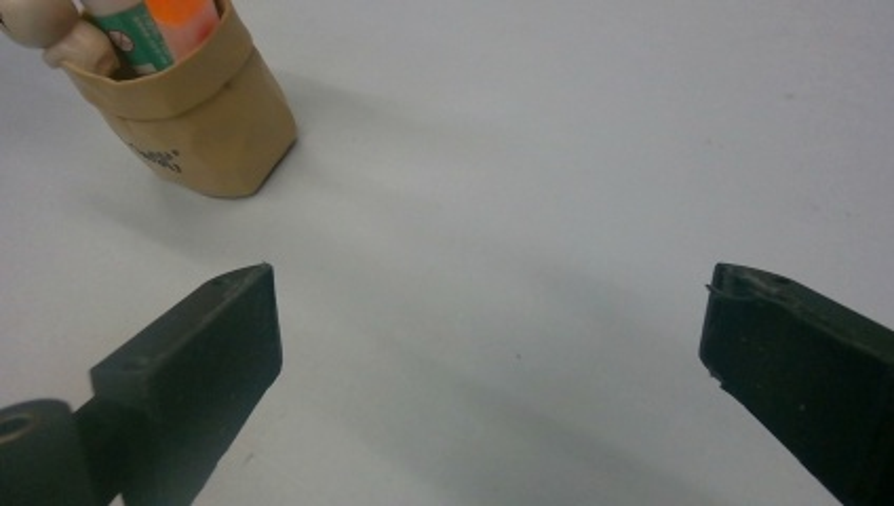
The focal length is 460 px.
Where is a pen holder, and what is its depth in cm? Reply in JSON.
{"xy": [199, 117], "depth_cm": 19.0}
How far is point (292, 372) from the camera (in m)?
0.18
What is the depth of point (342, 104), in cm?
26.3
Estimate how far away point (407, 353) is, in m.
0.18
